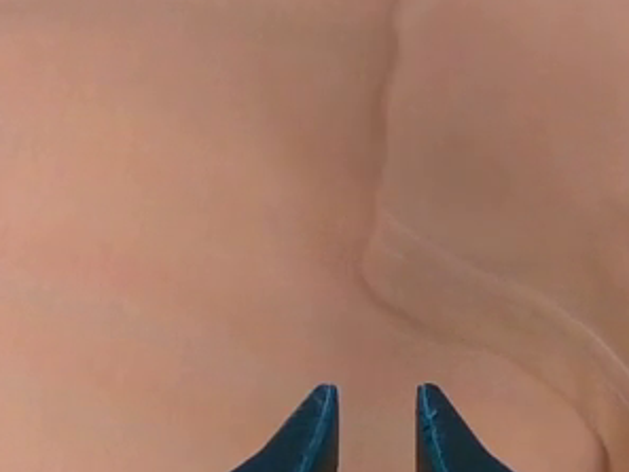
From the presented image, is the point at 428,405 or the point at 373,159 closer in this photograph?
the point at 428,405

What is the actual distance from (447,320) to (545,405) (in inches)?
1.26

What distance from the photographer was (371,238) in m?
0.198

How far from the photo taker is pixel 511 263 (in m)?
0.193

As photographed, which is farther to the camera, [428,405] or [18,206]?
[18,206]

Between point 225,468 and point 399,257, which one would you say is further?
point 225,468

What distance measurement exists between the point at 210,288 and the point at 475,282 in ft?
0.213

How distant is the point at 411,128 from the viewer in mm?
194

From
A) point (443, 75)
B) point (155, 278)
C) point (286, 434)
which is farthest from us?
point (155, 278)

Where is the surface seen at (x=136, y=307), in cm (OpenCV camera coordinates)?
(-4.5, 1.8, 21.4)

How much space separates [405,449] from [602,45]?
0.351 ft

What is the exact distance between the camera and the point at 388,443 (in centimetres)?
20.7

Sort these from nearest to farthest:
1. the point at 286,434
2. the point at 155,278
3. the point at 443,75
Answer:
the point at 286,434 < the point at 443,75 < the point at 155,278

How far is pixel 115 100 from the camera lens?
207 mm

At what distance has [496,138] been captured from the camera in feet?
0.625

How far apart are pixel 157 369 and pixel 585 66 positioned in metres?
0.128

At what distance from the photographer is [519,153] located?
0.190m

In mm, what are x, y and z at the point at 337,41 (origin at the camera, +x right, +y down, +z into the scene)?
(6, -44, 195)

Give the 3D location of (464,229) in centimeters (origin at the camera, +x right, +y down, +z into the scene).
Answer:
(3.5, -0.1, 19.4)

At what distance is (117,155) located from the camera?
8.24 inches

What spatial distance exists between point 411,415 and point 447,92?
0.259ft

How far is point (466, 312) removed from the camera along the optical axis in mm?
196

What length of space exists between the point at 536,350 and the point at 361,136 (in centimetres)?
6.6
